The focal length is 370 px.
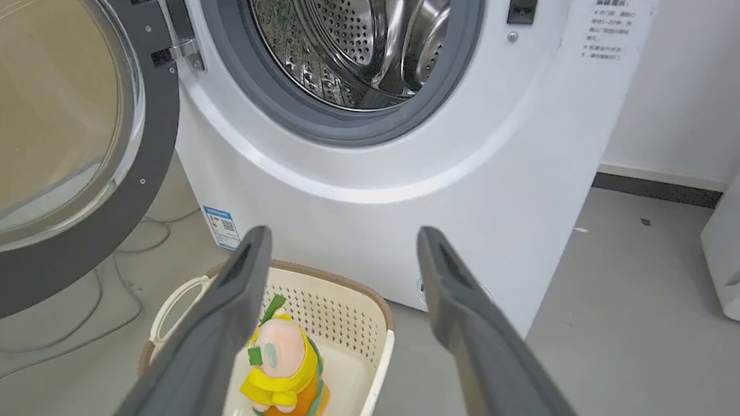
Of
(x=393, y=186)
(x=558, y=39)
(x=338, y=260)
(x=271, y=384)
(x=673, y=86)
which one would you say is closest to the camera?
(x=558, y=39)

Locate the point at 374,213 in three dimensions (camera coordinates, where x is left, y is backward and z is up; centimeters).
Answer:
(-0.6, -52.8, -0.7)

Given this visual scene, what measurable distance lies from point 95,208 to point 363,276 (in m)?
0.40

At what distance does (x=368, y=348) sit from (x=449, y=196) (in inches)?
10.65

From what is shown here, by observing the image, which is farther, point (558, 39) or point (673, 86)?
point (673, 86)

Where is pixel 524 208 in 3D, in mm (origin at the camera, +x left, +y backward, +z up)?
(-175, -435, -1)

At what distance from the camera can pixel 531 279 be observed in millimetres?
494

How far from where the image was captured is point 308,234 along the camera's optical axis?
2.017 feet

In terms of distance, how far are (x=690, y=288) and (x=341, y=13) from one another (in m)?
0.83

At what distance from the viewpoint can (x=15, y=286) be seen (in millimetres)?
357

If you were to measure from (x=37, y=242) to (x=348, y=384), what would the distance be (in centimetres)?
44.1

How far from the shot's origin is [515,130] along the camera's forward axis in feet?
1.27

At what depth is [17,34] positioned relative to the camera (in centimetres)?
33.7

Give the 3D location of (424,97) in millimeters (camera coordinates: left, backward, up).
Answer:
(-59, -418, 123)

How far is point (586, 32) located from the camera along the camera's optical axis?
12.39 inches

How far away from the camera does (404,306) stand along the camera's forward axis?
2.176ft

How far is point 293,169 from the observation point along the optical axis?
0.56 m

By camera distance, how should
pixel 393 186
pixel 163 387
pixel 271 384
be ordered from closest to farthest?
pixel 163 387
pixel 271 384
pixel 393 186

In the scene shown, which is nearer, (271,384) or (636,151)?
(271,384)

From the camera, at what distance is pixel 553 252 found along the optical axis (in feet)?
1.50

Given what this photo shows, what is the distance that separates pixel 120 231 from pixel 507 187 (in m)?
0.48

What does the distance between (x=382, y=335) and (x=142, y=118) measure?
42.5cm

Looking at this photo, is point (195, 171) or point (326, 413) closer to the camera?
point (326, 413)
